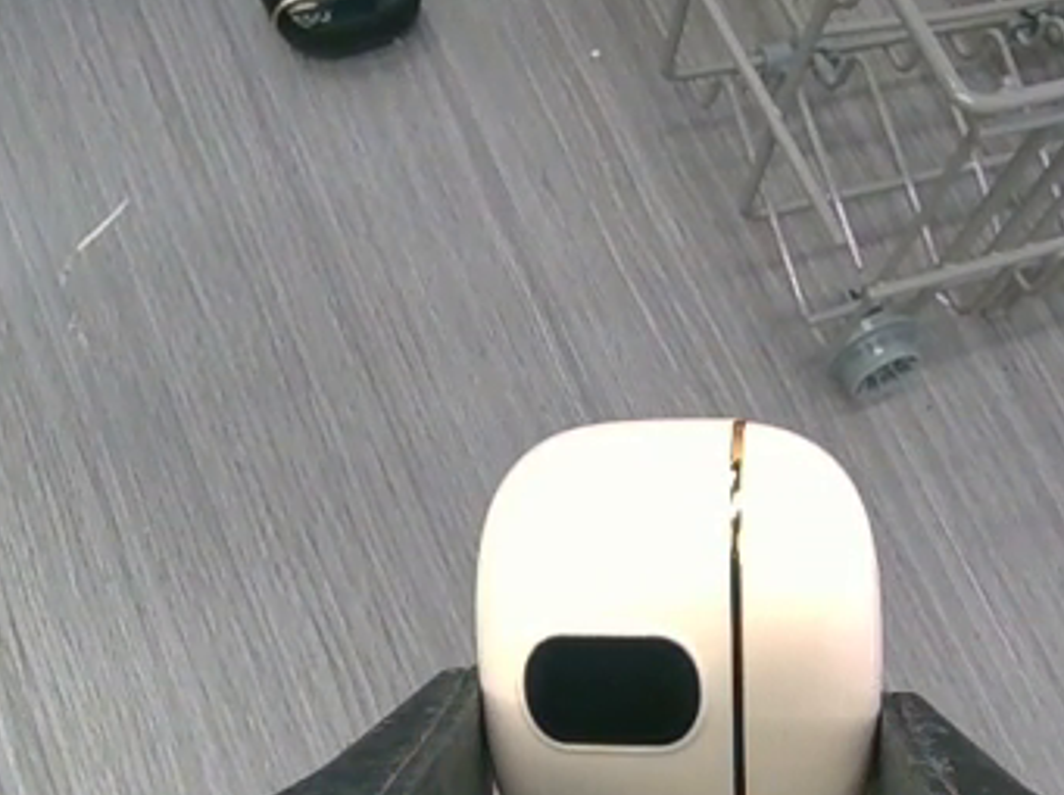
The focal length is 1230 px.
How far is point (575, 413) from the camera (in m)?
0.412
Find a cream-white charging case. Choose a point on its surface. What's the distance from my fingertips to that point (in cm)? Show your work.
Where the fingertips would meet: pixel (677, 713), depth ≈ 14.9 cm
Cream-white charging case: pixel (678, 597), depth ≈ 12.6 cm
Ahead = object depth - fingertip depth = 12.6 - 14.9 = -2.3 cm
Right of the fingertips ≈ 0.1 cm
Down from the fingertips ≈ -1.5 cm
Distance = sqrt(ahead^2 + right^2 + down^2) = sqrt((-2.3)^2 + 0.1^2 + (-1.5)^2) = 2.7 cm
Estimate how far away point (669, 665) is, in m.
0.128
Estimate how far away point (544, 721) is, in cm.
13.1
